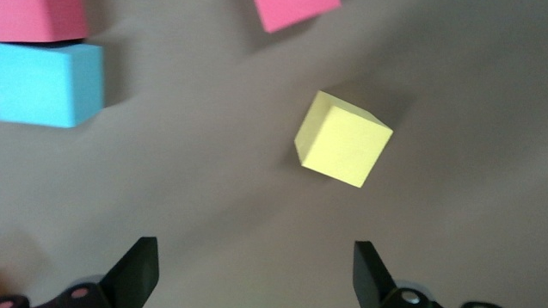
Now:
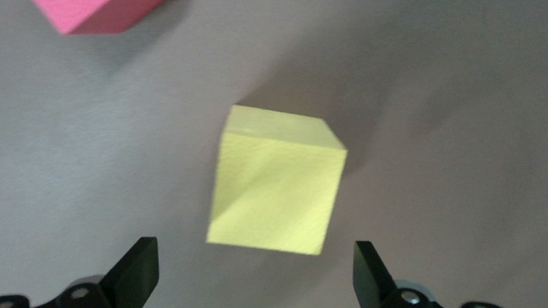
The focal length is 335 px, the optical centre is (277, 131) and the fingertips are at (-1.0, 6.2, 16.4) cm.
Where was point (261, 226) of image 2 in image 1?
[333, 164]
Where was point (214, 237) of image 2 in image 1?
[306, 163]
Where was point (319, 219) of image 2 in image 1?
[366, 167]
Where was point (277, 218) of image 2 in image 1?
[343, 161]
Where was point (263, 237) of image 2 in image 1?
[333, 170]
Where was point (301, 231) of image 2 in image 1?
[354, 171]
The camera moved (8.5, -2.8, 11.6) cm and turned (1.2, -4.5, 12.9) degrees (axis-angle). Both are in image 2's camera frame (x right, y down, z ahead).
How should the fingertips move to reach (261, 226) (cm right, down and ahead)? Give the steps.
In image 1: (333, 164)
Lens distortion: small
Without the rotation = (333, 164) rotated by (-1.2, 4.5, -12.9) degrees = (367, 155)
Parallax in x = 367 - 261 = 106 px
Pixels from centre = 367 - 277 = 90 px
Depth = (focal length * move right - pixels from centre * move ahead) / parallax = (335 * 8.5 - 90 * 11.6) / 106 = (2847.5 - 1044) / 106 = 1803.5 / 106 = 17.0 cm
Right of the camera = (x - centre x) * depth / focal length = (261 - 277) * 17.0 / 335 = -0.8 cm
Down from the camera = (y - centre y) * depth / focal length = (226 - 131) * 17.0 / 335 = 4.8 cm
Offset = (right, down, depth) - fingertips = (-0.8, 4.8, 17.0) - (-1.0, 6.2, 16.4) = (0.2, -1.4, 0.6) cm
Between the fingers? maybe
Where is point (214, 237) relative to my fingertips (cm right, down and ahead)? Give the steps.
In image 1: (306, 163)
Lens distortion: small
Without the rotation = (306, 163) rotated by (-1.2, 4.5, -12.9) degrees = (340, 160)
Parallax in x = 340 - 214 = 126 px
Pixels from centre = 340 - 277 = 63 px
Depth = (focal length * move right - pixels from centre * move ahead) / parallax = (335 * 8.5 - 63 * 11.6) / 126 = (2847.5 - 730.8) / 126 = 2116.7 / 126 = 16.8 cm
Right of the camera = (x - centre x) * depth / focal length = (214 - 277) * 16.8 / 335 = -3.2 cm
Down from the camera = (y - centre y) * depth / focal length = (237 - 131) * 16.8 / 335 = 5.3 cm
Offset = (right, down, depth) - fingertips = (-3.2, 5.3, 16.8) - (-1.0, 6.2, 16.4) = (-2.2, -0.9, 0.4) cm
Between the fingers? maybe
